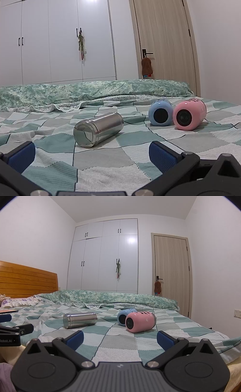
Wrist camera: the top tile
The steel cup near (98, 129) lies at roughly forty centimetres from the camera.
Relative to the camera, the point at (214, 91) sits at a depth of two hundred twenty-seven centimetres.
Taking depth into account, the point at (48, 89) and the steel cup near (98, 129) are one hundred three centimetres apart.
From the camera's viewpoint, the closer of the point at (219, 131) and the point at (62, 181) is the point at (62, 181).
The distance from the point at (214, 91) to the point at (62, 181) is two hundred forty-nine centimetres.
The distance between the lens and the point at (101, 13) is two hundred thirty-four centimetres.
